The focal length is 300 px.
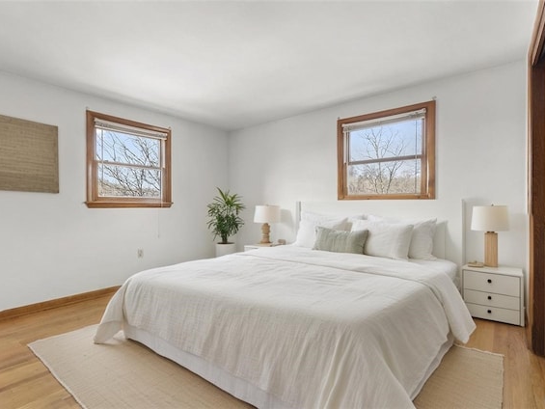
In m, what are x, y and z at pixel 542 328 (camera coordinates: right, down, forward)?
(1.91, 0.88, 2.25)

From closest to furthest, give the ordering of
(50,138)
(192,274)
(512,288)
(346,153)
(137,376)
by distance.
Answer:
(137,376) < (192,274) < (512,288) < (50,138) < (346,153)

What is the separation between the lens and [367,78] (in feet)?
11.0

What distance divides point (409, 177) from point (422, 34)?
163 cm

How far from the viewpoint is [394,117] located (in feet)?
12.3

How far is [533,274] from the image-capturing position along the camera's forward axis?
7.58 ft

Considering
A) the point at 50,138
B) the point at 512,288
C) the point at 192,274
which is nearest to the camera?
the point at 192,274

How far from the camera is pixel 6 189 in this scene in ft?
9.61

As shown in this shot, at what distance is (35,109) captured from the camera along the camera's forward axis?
3.16 meters

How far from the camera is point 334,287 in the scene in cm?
192

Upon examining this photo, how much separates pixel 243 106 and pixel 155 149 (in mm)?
1443

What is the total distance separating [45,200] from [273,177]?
9.93 ft

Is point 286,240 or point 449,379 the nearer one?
point 449,379

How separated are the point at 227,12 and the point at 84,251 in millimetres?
3069

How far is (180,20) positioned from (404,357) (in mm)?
2572

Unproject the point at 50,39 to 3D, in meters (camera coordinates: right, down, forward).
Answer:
(-1.80, -1.34, 2.39)

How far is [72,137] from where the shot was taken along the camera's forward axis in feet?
11.4

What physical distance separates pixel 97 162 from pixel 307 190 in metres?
2.83

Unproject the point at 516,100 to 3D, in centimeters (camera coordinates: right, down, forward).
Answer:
(234, -99, 303)

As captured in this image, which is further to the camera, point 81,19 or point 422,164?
point 422,164

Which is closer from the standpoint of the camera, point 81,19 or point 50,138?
point 81,19

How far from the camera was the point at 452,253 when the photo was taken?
10.8ft

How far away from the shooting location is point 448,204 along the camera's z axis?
11.0 feet
